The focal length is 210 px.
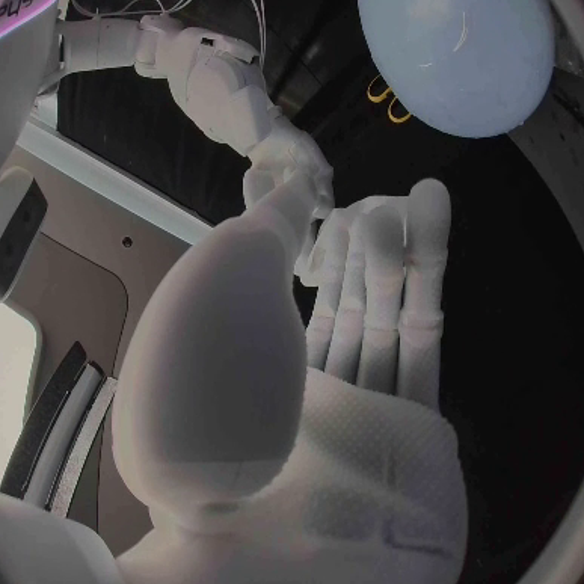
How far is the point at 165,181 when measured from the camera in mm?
1301

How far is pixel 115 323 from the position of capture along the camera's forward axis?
95.5 centimetres

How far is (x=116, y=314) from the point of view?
3.187ft

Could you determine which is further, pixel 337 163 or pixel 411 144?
pixel 337 163

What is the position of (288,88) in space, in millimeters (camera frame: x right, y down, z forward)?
(-4, -924, 933)

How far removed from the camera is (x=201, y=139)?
1090 mm

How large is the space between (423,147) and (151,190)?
176.6cm

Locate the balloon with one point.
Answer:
(459, 15)

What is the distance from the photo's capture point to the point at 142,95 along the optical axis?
795mm

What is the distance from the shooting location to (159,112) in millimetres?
901

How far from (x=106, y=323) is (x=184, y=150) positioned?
1.04 m

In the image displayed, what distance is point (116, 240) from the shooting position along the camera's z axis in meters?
1.06

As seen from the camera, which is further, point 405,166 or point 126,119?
point 126,119

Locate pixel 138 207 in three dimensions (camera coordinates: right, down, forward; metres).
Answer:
(-1.158, -0.496, 1.214)

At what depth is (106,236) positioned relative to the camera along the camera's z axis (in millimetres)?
1007

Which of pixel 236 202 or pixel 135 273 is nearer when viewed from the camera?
pixel 135 273

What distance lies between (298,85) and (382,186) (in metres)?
0.72

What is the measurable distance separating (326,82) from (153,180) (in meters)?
1.37
